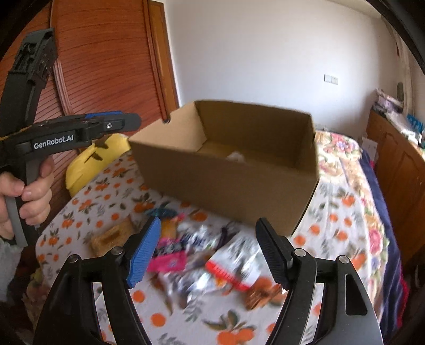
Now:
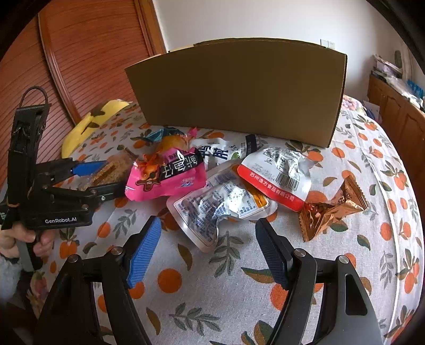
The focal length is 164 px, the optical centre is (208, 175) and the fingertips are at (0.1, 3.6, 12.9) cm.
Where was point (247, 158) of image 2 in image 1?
[216, 253]
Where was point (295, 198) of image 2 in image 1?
[244, 284]
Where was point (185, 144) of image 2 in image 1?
[174, 231]
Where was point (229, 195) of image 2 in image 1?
[199, 277]
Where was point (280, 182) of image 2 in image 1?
[235, 273]
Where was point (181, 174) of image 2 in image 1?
[169, 255]
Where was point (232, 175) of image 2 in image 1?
[203, 263]
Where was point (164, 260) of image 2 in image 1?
[155, 307]
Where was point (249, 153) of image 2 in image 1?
[220, 246]
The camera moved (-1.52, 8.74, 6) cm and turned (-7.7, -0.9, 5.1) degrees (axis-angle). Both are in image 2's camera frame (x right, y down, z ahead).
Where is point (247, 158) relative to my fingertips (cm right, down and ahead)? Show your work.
In image 1: (216, 253)
Lens distortion: too large to triangulate
Depth ~ 14.3 cm
Right of the camera ~ 3.5 cm
Down from the camera ~ -1.6 cm
From the fingertips = (right, down, depth) - fingertips = (3.5, -1.6, 14.3) - (0.1, 3.6, 12.9) = (3.4, -5.2, 1.4) cm
Would closing now pinch that exact spot? no
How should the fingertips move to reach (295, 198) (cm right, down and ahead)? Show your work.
In image 1: (244, 284)
Lens distortion: too large to triangulate
Depth ~ 12.3 cm
Right of the camera ~ 7.3 cm
Down from the camera ~ 1.9 cm
From the fingertips = (right, down, depth) - fingertips = (7.3, 1.9, 12.3) - (0.1, 3.6, 12.9) = (7.2, -1.7, -0.6) cm
Would closing now pinch that exact spot? no
